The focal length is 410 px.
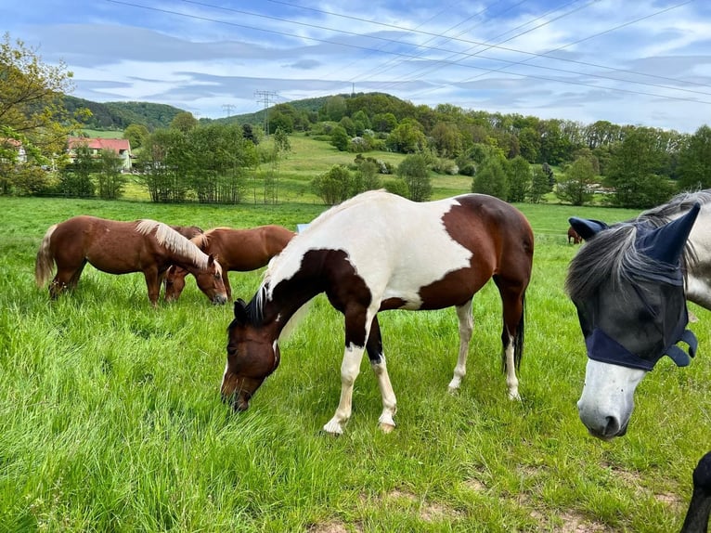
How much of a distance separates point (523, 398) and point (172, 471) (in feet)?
10.1

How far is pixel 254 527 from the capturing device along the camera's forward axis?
6.83 ft

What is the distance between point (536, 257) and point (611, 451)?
12.6 metres

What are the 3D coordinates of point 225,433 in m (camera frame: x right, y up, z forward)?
(-0.85, -1.09, 2.65)

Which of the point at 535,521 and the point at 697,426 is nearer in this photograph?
the point at 535,521

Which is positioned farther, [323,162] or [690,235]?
[323,162]

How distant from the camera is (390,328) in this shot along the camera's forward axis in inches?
222

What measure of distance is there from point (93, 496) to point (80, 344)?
238 cm

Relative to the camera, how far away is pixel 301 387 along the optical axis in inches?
153

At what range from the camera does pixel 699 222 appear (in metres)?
1.92

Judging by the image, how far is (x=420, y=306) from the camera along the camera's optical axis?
11.5ft

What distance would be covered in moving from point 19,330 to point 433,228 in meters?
3.75

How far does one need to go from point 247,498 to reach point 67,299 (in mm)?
4265

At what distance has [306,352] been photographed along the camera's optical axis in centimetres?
461

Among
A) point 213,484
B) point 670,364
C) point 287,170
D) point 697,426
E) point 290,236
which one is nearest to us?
point 213,484

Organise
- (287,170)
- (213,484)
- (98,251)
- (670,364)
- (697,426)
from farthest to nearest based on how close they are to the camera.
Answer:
(287,170), (98,251), (670,364), (697,426), (213,484)

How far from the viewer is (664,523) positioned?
7.66ft

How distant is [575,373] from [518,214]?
1.84 metres

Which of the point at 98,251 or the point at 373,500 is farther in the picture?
the point at 98,251

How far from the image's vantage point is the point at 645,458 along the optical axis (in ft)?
9.70

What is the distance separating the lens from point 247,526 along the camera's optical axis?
208cm

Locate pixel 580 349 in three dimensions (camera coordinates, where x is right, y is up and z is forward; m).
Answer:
(2.75, -1.02, 4.98)

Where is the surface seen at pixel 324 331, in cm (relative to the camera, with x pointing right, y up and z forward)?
(-40, -84, 525)
